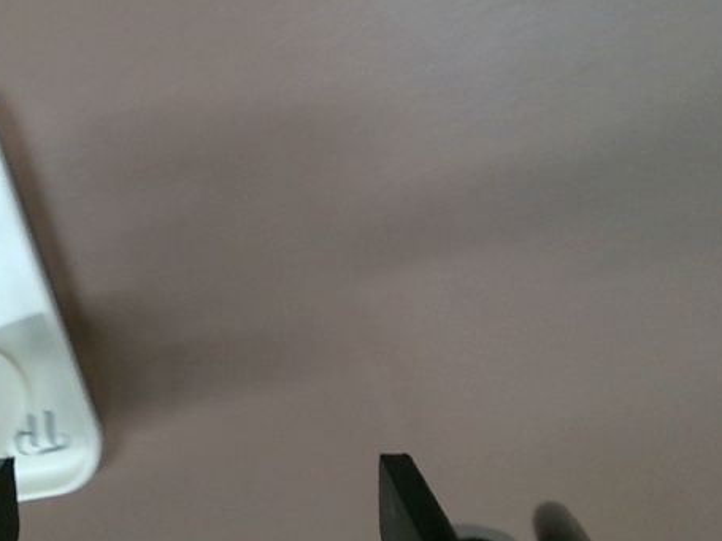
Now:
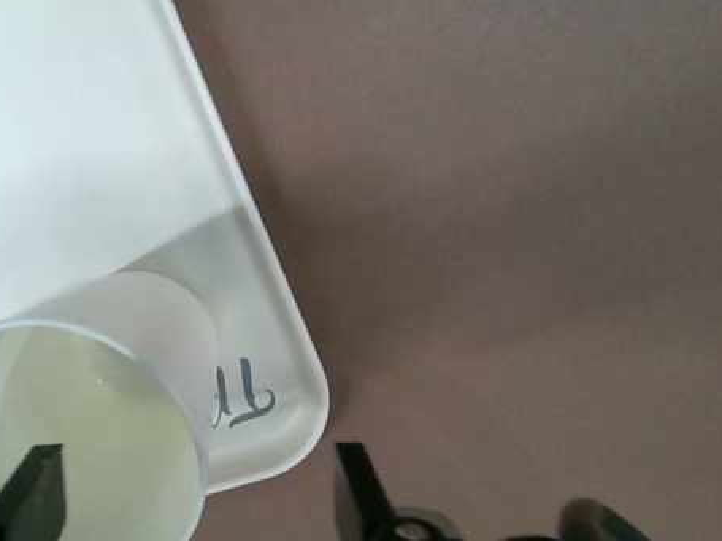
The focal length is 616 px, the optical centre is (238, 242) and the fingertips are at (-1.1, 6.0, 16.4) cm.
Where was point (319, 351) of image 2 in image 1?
[99, 413]
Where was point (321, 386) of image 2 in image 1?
[93, 439]
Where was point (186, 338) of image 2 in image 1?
out of view
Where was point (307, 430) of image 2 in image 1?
[80, 467]
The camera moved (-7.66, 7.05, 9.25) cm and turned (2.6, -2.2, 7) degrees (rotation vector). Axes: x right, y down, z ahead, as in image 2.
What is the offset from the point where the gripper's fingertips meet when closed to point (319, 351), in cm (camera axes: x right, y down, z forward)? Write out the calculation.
In image 1: (99, 413)
Lens distortion: small
With the camera's turn undone = (99, 413) rotated by (-2.6, 2.2, -7) degrees = (145, 457)
Disparity in x = 145 - 319 = -174 px
Pixels from centre = 145 - 238 = -93 px
Depth = (focal length · move right - pixels from centre · move ahead) / disparity = (616 · (-7.66) - (-93) · 9.25) / (-174) = (-4718.56 - (-860.25)) / (-174) = -3858.31 / (-174) = 22.2 cm
Right of the camera = (x - centre x) · depth / focal length = (319 - 238) · 22.2 / 616 = 2.9 cm
Down from the camera = (y - centre y) · depth / focal length = (351 - 242) · 22.2 / 616 = 3.9 cm
Offset = (right, down, depth) - fingertips = (2.9, 3.9, 22.2) - (-1.1, 6.0, 16.4) = (4.0, -2.1, 5.8) cm
Would closing now pinch that exact spot? no
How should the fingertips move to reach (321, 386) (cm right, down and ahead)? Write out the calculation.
In image 1: (93, 439)
Lens distortion: small
With the camera's turn undone = (93, 439) rotated by (-2.6, 2.2, -7) degrees = (142, 484)
Disparity in x = 142 - 321 = -179 px
Pixels from centre = 142 - 238 = -96 px
Depth = (focal length · move right - pixels from centre · move ahead) / disparity = (616 · (-7.66) - (-96) · 9.25) / (-179) = (-4718.56 - (-888)) / (-179) = -3830.56 / (-179) = 21.4 cm
Right of the camera = (x - centre x) · depth / focal length = (321 - 238) · 21.4 / 616 = 2.9 cm
Down from the camera = (y - centre y) · depth / focal length = (386 - 242) · 21.4 / 616 = 5.0 cm
Offset = (right, down, depth) - fingertips = (2.9, 5.0, 21.4) - (-1.1, 6.0, 16.4) = (4.0, -1.0, 5.0) cm
Would closing now pinch that exact spot? no
